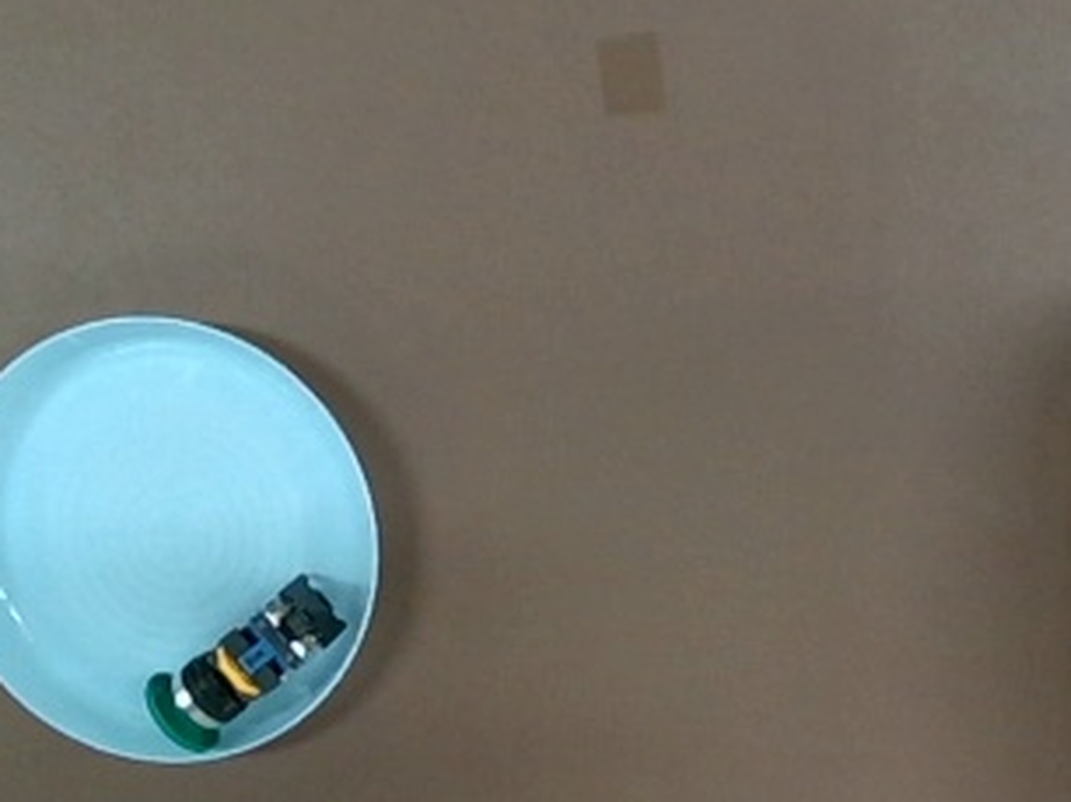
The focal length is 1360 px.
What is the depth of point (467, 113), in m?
0.531
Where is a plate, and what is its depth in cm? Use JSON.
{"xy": [141, 478], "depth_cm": 56.5}
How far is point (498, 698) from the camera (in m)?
0.570
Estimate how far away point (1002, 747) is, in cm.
55.8
